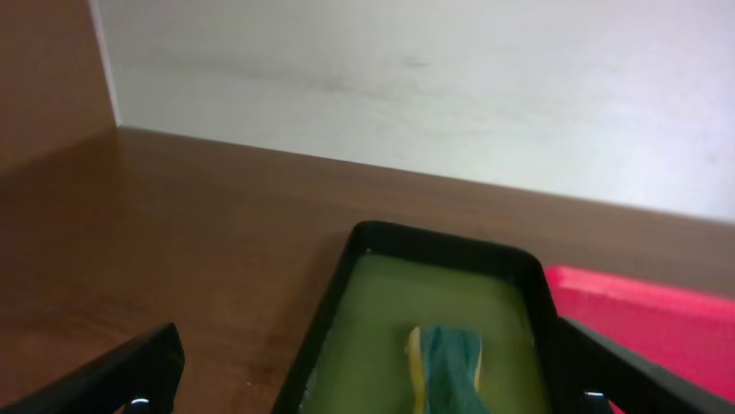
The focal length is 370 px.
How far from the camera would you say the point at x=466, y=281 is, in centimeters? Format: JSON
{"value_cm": 38.6}

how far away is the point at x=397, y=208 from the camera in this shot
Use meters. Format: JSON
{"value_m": 0.511}

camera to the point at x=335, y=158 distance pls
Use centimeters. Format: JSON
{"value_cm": 63.8}

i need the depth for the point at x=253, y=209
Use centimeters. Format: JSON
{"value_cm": 46.8}

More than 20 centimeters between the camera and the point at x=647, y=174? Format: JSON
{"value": true}

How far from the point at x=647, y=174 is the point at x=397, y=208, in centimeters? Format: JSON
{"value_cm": 39.4}

